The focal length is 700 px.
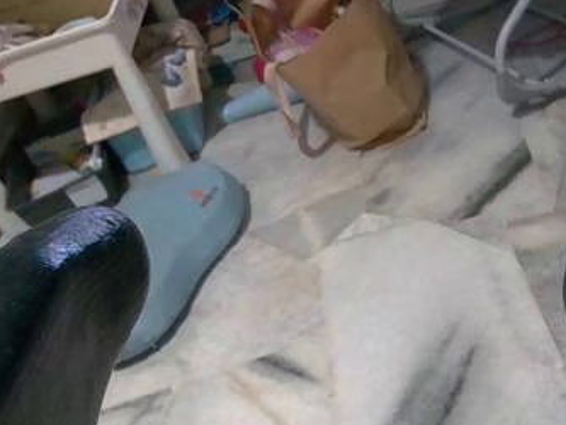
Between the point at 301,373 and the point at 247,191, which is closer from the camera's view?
the point at 301,373

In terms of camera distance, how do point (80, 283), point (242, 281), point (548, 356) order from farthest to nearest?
point (242, 281), point (548, 356), point (80, 283)

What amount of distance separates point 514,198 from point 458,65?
17.22 inches

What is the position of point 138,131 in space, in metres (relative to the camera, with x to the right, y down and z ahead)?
(-0.293, -0.166, 1.428)

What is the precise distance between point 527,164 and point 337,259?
1.184 feet

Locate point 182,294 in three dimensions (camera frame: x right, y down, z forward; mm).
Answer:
(-162, 134, 1144)

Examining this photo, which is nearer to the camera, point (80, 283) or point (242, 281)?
point (80, 283)

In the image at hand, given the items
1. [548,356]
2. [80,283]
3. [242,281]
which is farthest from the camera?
[242,281]

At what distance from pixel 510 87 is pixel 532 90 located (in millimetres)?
47

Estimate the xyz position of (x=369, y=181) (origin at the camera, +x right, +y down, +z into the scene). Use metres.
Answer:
(0.159, -0.058, 1.250)

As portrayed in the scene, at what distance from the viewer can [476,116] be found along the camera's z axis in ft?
4.21

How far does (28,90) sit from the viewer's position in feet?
4.20

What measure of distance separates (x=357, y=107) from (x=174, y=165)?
39.3 centimetres

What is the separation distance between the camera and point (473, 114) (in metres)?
1.29

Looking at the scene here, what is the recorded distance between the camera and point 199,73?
1.64 meters

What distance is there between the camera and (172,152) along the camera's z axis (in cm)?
137.5

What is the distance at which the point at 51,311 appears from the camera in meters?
0.07

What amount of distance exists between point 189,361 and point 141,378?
0.261ft

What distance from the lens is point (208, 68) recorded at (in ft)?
5.65

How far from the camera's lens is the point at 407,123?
1.29 meters

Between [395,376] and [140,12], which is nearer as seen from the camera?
[395,376]

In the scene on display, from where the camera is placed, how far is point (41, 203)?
1421 millimetres

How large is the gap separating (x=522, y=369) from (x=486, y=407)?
70mm
